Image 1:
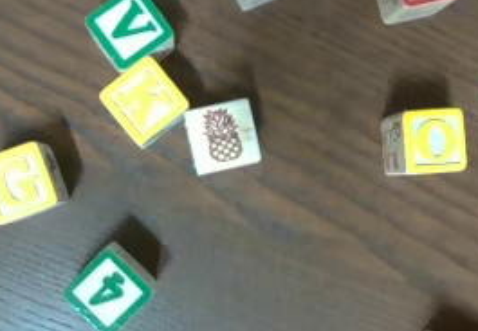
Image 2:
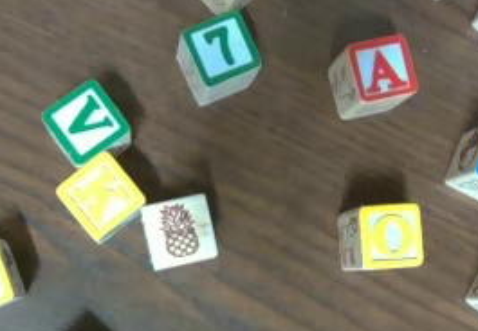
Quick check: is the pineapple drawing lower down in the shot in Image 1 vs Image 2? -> no
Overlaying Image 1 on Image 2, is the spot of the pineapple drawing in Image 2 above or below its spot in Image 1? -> below
